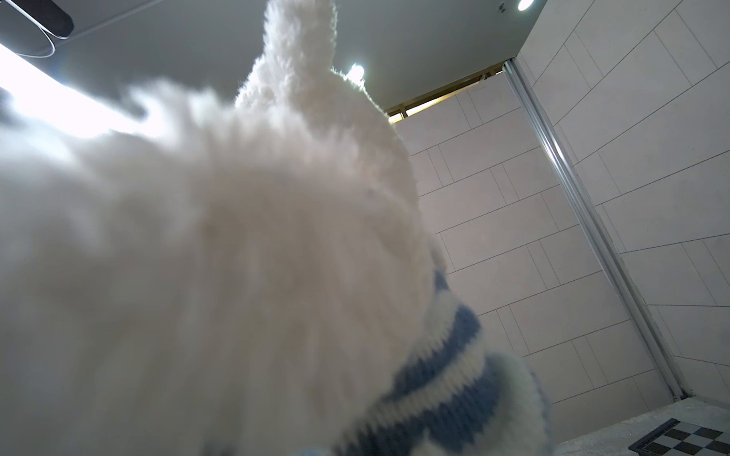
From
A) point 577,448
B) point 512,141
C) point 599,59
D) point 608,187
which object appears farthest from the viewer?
point 512,141

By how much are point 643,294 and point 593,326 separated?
13.3 cm

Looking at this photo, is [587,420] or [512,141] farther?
[512,141]

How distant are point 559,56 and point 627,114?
0.23 meters

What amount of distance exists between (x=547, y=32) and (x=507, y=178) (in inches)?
14.12

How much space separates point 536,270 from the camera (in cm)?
78.7

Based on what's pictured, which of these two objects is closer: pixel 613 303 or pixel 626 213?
pixel 626 213

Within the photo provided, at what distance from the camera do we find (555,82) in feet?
2.61

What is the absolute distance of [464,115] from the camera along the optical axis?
36.35 inches

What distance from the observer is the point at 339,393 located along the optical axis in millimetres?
60

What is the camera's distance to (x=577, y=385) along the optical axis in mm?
710

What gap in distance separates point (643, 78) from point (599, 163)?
191 mm

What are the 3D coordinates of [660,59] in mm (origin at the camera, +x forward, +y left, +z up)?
(568, -556, 296)

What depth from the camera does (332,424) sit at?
0.06 metres

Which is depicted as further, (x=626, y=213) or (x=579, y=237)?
(x=579, y=237)

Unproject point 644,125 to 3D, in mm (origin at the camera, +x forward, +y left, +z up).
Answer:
(619, -587, 199)

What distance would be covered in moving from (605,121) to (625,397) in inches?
25.42

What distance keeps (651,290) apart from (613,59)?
51.2cm

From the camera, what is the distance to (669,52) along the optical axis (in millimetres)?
552

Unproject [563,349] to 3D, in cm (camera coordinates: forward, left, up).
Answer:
(73.3, -53.2, -31.0)

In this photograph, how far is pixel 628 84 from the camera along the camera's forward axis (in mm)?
628

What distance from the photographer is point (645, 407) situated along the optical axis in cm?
68.7

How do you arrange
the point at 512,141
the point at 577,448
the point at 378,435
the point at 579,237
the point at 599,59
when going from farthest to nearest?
the point at 512,141 > the point at 579,237 > the point at 599,59 > the point at 577,448 > the point at 378,435
